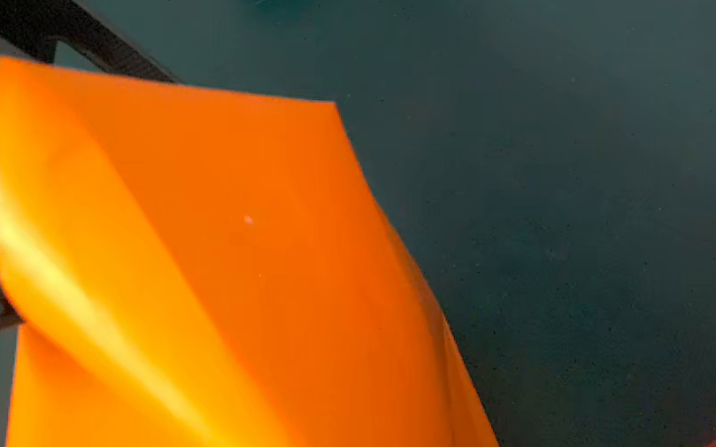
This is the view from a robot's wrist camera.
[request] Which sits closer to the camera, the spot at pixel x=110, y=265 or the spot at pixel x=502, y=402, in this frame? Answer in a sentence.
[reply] It's the spot at pixel x=110, y=265.
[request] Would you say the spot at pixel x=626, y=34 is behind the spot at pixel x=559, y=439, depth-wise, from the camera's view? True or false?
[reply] true
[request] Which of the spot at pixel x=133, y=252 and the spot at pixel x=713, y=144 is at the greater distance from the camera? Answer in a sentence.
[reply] It's the spot at pixel x=713, y=144.
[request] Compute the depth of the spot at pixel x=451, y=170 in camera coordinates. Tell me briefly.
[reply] Around 284 millimeters.
